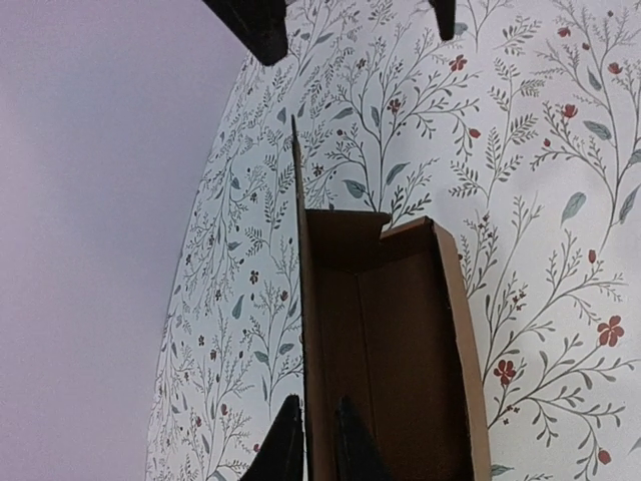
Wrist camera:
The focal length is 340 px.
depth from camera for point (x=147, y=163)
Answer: 50.7 cm
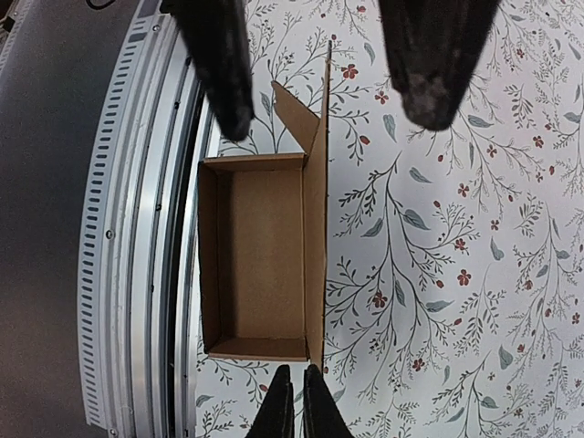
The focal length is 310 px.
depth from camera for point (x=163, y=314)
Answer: 31.6 cm
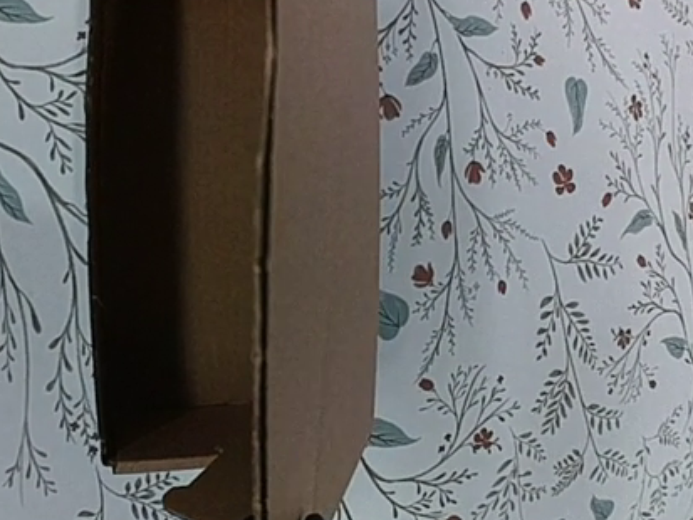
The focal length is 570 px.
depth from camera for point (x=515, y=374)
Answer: 29.0 cm
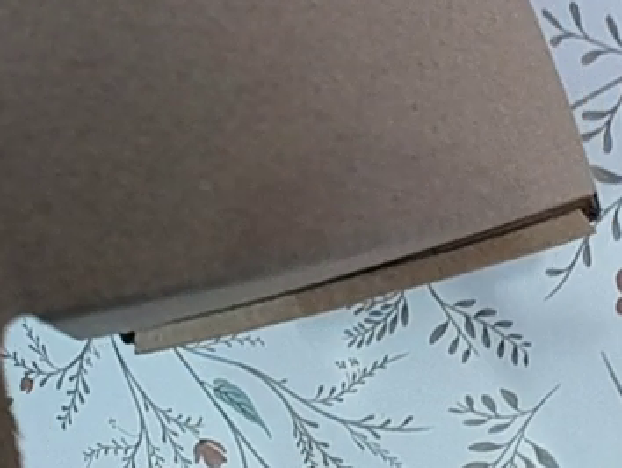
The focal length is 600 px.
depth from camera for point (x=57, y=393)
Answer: 20.4 cm
